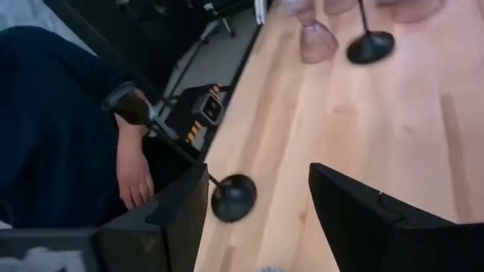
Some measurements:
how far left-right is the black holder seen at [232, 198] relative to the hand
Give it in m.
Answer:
Left: 0.02 meters.
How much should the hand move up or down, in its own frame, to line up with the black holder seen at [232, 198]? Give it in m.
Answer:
Down: 0.13 meters.
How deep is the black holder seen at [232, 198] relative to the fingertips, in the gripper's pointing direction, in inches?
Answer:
7 inches.
